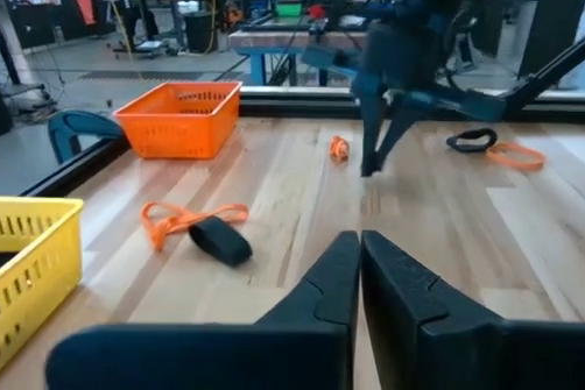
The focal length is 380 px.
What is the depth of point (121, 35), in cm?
509.3
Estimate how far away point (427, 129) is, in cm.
51.9
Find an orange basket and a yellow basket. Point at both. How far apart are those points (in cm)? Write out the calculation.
Orange basket: pixel (178, 121), depth ≈ 40.4 cm
Yellow basket: pixel (0, 225), depth ≈ 24.8 cm
Difference in the image plane ≈ 11.1 cm
Depth difference = 40.4 - 24.8 = 15.6 cm
Straight-line distance = sqrt(difference in the image plane^2 + depth difference^2) = sqrt(11.1^2 + 15.6^2) = 19.1 cm
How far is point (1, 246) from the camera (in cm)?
25.3
